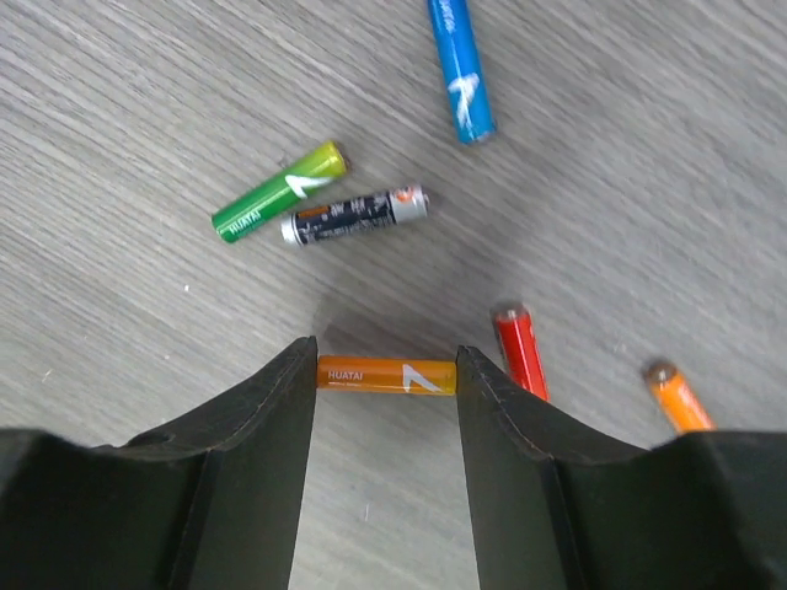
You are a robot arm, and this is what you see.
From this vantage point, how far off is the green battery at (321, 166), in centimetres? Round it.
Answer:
Its depth is about 13 cm.
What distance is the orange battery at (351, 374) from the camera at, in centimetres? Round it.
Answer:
The orange battery at (351, 374) sits about 15 cm away.
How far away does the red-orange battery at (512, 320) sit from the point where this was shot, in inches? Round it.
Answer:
It's 6 in away.
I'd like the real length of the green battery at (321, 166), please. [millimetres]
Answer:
It measures roughly 43 mm.
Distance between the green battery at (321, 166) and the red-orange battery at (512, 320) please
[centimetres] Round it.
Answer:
I get 7 cm.
